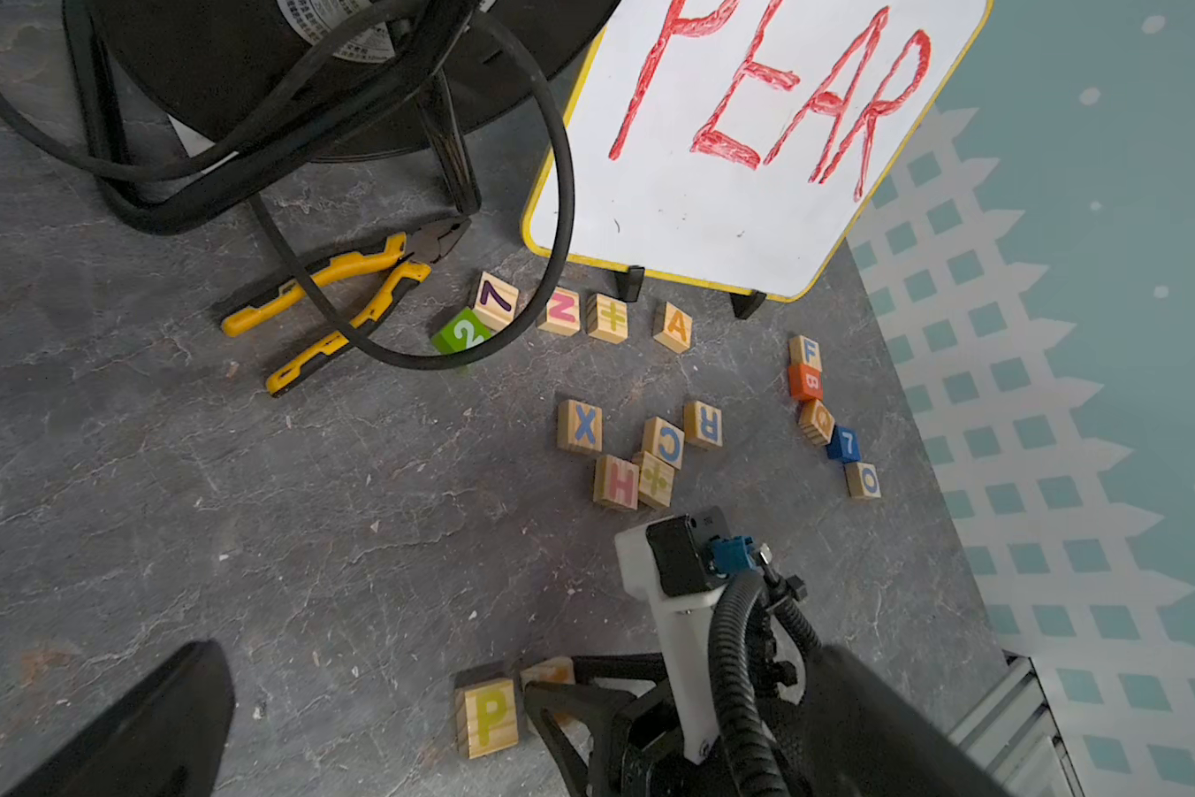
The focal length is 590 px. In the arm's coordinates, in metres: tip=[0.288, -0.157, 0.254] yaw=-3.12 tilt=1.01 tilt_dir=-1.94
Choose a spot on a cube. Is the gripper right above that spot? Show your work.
Cube: pixel (496, 295)
Going straight down, the gripper lands at: (256, 651)
Error right in the picture ≈ 0.119 m
Error up in the picture ≈ 0.205 m
Picture right, in the arm's axes = (cos(yaw), sin(yaw)) = (cos(-3.12), sin(-3.12)) = (-1.000, -0.022)
Picture up, in the arm's axes = (-sin(yaw), cos(yaw)) = (0.022, -1.000)
Move = error right × picture right + error up × picture up = 0.119 × (-1.000, -0.022) + 0.205 × (0.022, -1.000) = (-0.114, -0.208) m
Target = tip + move = (0.288, -0.157) + (-0.114, -0.208) = (0.174, -0.365) m
Length of the move = √((-0.114)² + (-0.208)²) = 0.237 m
Lined up (within 0.02 m)? 0.237 ≥ 0.02, so no
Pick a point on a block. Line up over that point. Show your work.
Block: pixel (702, 419)
Going straight down, the gripper lands at: (256, 651)
Error right in the picture ≈ 0.310 m
Error up in the picture ≈ 0.152 m
Picture right, in the arm's axes = (cos(yaw), sin(yaw)) = (cos(-3.12), sin(-3.12)) = (-1.000, -0.022)
Picture up, in the arm's axes = (-sin(yaw), cos(yaw)) = (0.022, -1.000)
Move = error right × picture right + error up × picture up = 0.310 × (-1.000, -0.022) + 0.152 × (0.022, -1.000) = (-0.307, -0.159) m
Target = tip + move = (0.288, -0.157) + (-0.307, -0.159) = (-0.019, -0.316) m
Length of the move = √((-0.307)² + (-0.159)²) = 0.346 m
Lined up to begin with (within 0.02 m)? 0.346 ≥ 0.02, so no
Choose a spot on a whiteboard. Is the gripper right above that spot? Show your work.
Whiteboard: pixel (766, 73)
Going straight down, the gripper lands at: (256, 651)
Error right in the picture ≈ 0.257 m
Error up in the picture ≈ 0.343 m
Picture right, in the arm's axes = (cos(yaw), sin(yaw)) = (cos(-3.12), sin(-3.12)) = (-1.000, -0.022)
Picture up, in the arm's axes = (-sin(yaw), cos(yaw)) = (0.022, -1.000)
Move = error right × picture right + error up × picture up = 0.257 × (-1.000, -0.022) + 0.343 × (0.022, -1.000) = (-0.249, -0.349) m
Target = tip + move = (0.288, -0.157) + (-0.249, -0.349) = (0.039, -0.506) m
Length of the move = √((-0.249)² + (-0.349)²) = 0.429 m
Lined up (within 0.02 m)? 0.429 ≥ 0.02, so no
